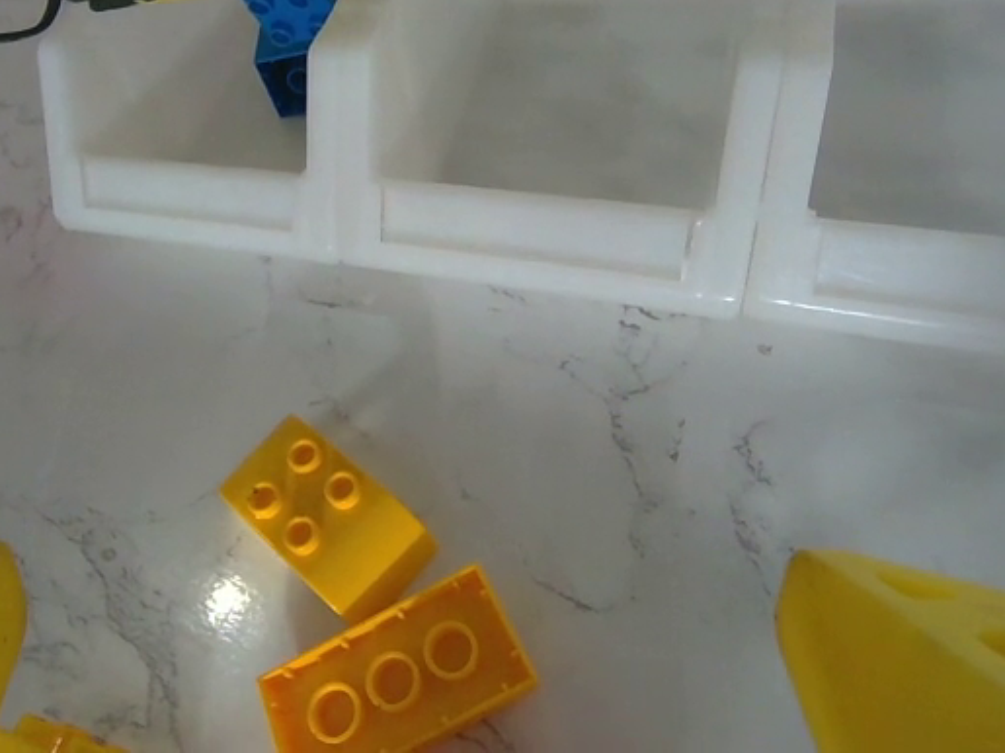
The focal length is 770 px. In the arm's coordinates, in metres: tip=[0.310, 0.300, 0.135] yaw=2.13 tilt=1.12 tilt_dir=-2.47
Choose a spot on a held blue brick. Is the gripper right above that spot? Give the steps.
Held blue brick: at (287, 22)
Spot straight below the gripper: (514, 747)
Error right in the picture ≈ -0.062 m
Error up in the picture ≈ 0.244 m
Picture right, in the arm's axes = (cos(yaw), sin(yaw)) = (cos(2.13), sin(2.13)) = (-0.531, 0.848)
Picture up, in the arm's axes = (-sin(yaw), cos(yaw)) = (-0.848, -0.531)
Move = error right × picture right + error up × picture up = -0.062 × (-0.531, 0.848) + 0.244 × (-0.848, -0.531) = (-0.174, -0.182) m
Goal = tip + move = (0.310, 0.300) + (-0.174, -0.182) = (0.136, 0.118) m
Length of the move = √((-0.174)² + (-0.182)²) = 0.252 m
Lined up (within 0.02 m)? 0.252 ≥ 0.02, so no
